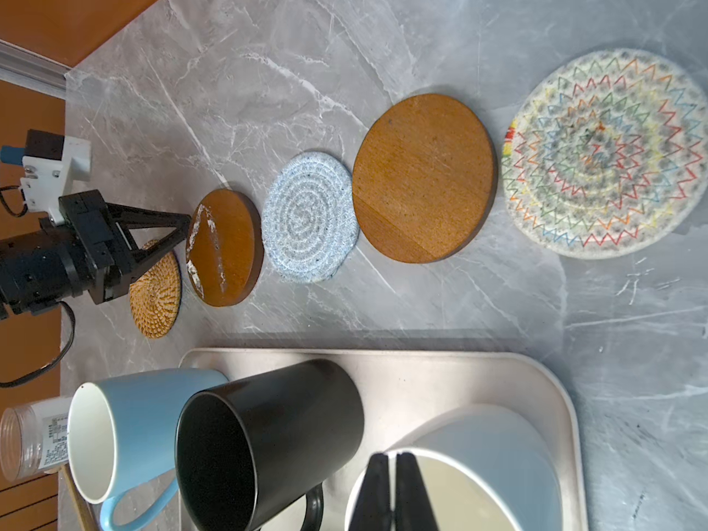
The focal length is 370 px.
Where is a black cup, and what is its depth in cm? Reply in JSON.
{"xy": [270, 430], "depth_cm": 21.3}
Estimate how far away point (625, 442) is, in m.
0.195
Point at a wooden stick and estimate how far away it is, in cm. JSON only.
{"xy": [87, 521], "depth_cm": 49.2}
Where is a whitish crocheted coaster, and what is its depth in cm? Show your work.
Position in the image: (310, 231)
Edge pixels: (298, 155), (318, 281)
Size in the image = √((318 - 298)² + (281 - 155)²) = 128 px
True size ≈ 10.4 cm
Distance from the camera = focal length · true size / size in the image = 370 · 10.4 / 128 = 30.1 cm
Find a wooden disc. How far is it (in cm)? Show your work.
Position in the image: (424, 169)
Edge pixels: (424, 94), (424, 262)
Size in the image = 262 - 94 = 168 px
True size ≈ 10.7 cm
Distance from the camera = focal length · true size / size in the image = 370 · 10.7 / 168 = 23.6 cm
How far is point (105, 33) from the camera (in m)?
0.561
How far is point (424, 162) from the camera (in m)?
0.251
